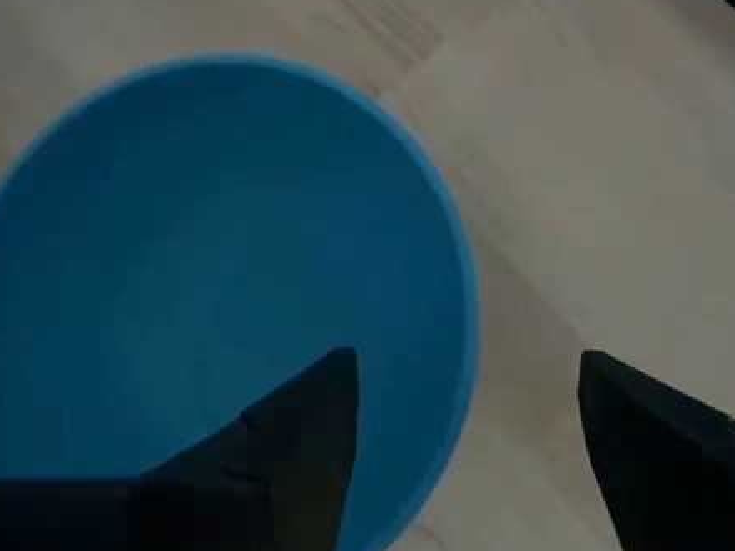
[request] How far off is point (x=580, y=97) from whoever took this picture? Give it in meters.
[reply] Its depth is about 0.204 meters.
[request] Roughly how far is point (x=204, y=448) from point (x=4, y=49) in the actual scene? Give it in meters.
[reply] They're about 0.288 meters apart.
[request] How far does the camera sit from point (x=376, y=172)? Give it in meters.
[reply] 0.166 meters or so.
